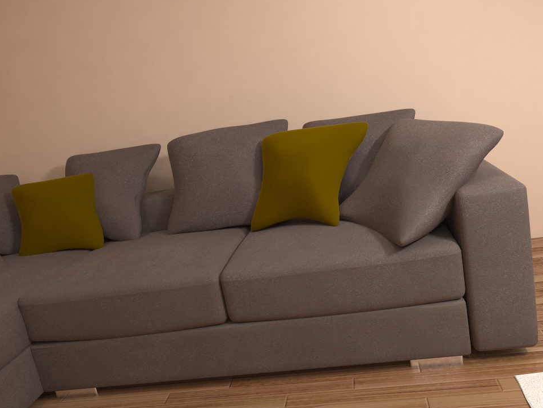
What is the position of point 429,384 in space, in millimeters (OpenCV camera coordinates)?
(647, 738, 2052)

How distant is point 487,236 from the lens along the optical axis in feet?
6.47

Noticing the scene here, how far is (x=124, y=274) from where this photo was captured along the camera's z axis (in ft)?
7.79

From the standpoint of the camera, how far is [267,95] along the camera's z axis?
3.40 meters

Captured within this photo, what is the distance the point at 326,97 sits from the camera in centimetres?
335

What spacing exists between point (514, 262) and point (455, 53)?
168 cm

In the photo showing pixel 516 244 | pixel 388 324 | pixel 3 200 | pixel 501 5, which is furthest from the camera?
pixel 3 200

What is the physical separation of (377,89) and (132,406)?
92.4 inches

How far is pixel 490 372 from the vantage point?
6.73 feet

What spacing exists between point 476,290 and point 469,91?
165 cm

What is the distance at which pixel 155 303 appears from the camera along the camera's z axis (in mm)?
2257

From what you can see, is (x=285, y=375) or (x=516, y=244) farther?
(x=285, y=375)

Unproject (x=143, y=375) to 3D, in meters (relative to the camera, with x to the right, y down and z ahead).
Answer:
(-0.60, 0.81, 2.37)

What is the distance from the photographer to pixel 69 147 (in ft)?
12.2

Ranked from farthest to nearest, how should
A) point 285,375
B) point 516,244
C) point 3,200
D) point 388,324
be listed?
point 3,200 > point 285,375 > point 388,324 > point 516,244

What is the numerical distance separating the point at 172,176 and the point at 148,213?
0.49m

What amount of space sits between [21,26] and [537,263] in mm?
3740

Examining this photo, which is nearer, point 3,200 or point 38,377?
point 38,377

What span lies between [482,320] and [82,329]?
1.77 metres

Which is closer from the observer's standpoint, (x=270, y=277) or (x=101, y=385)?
(x=270, y=277)

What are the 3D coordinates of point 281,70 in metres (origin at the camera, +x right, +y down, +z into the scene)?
(0.07, -0.89, 3.35)

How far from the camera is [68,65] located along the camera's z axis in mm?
3567

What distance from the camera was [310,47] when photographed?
3.29 m
